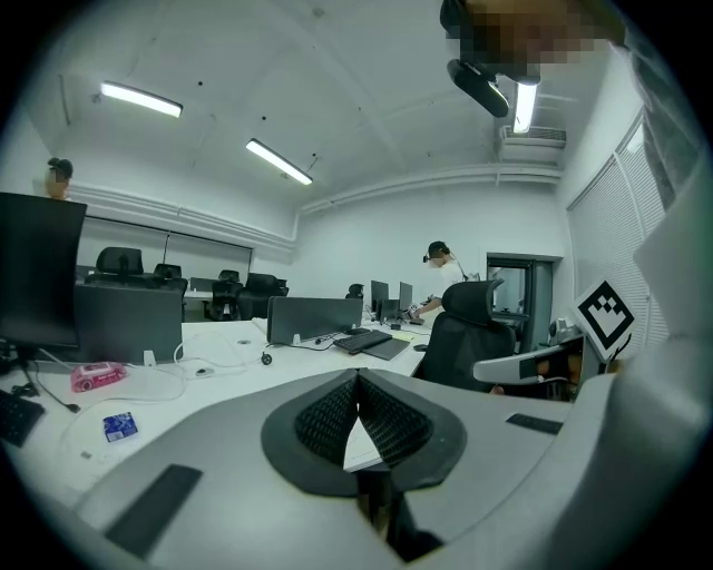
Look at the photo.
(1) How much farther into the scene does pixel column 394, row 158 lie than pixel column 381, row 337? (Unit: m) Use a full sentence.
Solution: How much farther pixel column 394, row 158 is than pixel column 381, row 337 from the camera: 1.40 metres.
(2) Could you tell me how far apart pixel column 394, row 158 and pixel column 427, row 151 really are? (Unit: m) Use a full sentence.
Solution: The distance of pixel column 394, row 158 from pixel column 427, row 151 is about 0.55 metres.
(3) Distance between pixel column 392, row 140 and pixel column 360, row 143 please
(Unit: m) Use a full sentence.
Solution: The direct distance between pixel column 392, row 140 and pixel column 360, row 143 works out to 0.53 metres.
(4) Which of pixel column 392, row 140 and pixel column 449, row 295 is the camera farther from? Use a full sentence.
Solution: Of pixel column 392, row 140 and pixel column 449, row 295, the more distant from the viewpoint is pixel column 392, row 140.
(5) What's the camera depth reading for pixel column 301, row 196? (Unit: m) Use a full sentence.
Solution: The range from the camera to pixel column 301, row 196 is 3.61 metres.
